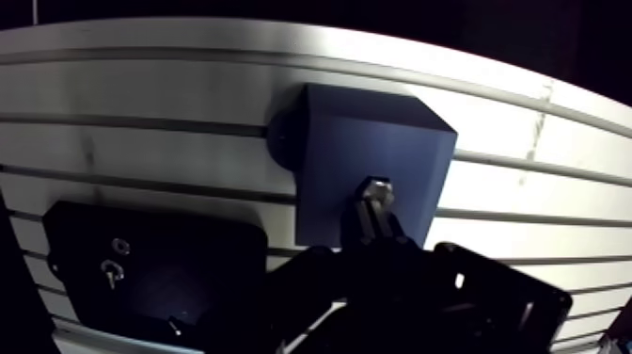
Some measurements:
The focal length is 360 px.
Between point 503,56 and the blue block near 367,151, the one more in the foreground is the blue block near 367,151.
Out of point 319,106 and point 498,152, closest to the camera is point 319,106.
In this photo, of point 61,83 and point 498,221, the more distant one is point 498,221.
The actual distance between the blue block near 367,151 and point 319,106 is close to 3cm.
